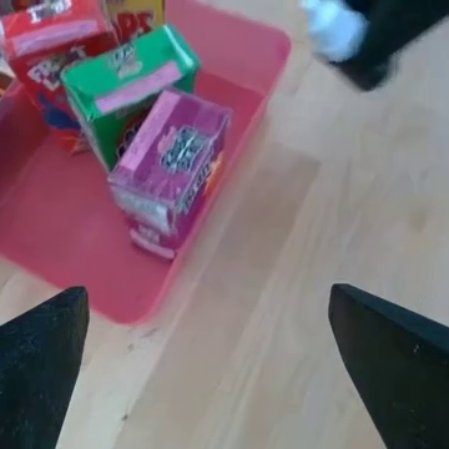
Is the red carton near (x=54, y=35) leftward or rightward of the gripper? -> left
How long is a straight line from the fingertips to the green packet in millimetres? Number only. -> 173
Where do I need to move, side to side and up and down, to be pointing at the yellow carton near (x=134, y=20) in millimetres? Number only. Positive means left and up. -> [37, 99]
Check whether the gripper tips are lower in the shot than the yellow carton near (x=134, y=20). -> yes
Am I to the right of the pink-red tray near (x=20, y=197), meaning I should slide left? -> yes
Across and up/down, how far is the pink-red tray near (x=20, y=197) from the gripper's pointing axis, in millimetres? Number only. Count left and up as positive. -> [143, -41]
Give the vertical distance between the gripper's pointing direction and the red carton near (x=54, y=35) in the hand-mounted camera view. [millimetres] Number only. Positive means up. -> 83
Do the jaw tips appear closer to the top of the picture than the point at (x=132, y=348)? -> yes
